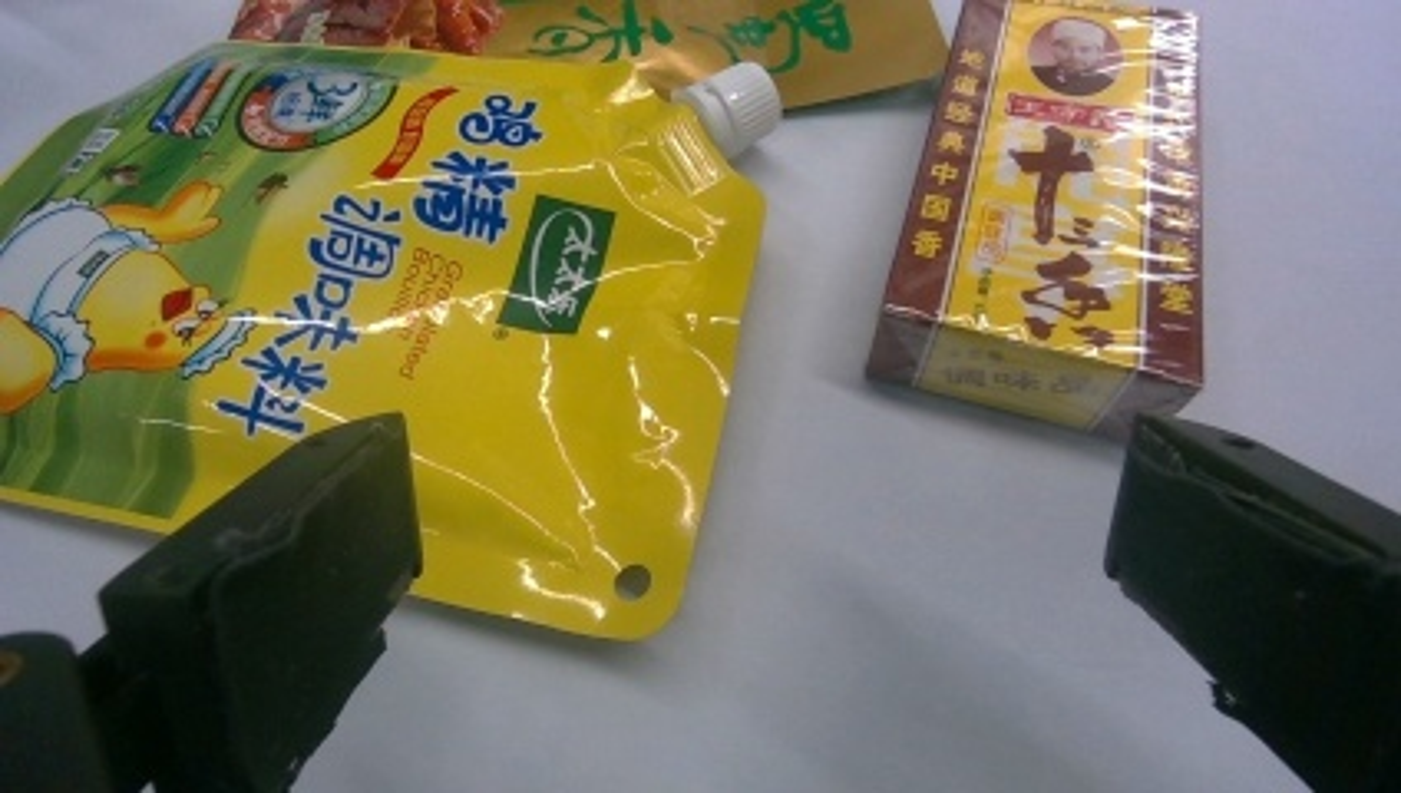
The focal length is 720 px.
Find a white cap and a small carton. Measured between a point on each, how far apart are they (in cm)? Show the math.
White cap: pixel (738, 104), depth ≈ 17.8 cm
Small carton: pixel (1039, 325), depth ≈ 13.6 cm
Offset across the image ≈ 8.1 cm
Depth offset = 17.8 - 13.6 = 4.2 cm
Straight-line distance = sqrt(offset across the image^2 + depth offset^2) = sqrt(8.1^2 + 4.2^2) = 9.1 cm
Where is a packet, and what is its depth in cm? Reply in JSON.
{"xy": [338, 236], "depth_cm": 16.3}
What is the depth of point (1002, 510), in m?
0.143
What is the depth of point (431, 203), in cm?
16.7
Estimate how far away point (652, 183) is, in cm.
17.2
